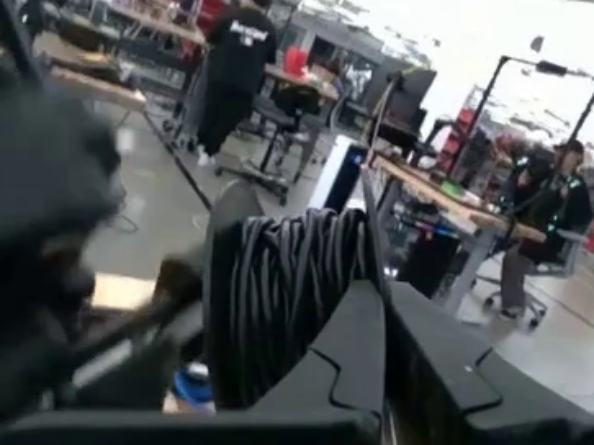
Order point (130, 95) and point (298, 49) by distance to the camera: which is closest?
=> Point (130, 95) is nearer.
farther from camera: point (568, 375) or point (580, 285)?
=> Point (580, 285) is the more distant one.
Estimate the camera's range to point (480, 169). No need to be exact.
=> I'd estimate 3.6 m.
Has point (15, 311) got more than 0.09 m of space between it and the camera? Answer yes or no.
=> Yes
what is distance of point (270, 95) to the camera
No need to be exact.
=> The camera is 4.3 m from point (270, 95).
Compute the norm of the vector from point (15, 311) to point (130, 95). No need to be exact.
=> ~1.9 m
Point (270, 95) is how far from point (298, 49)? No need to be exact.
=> Somewhere around 0.6 m.
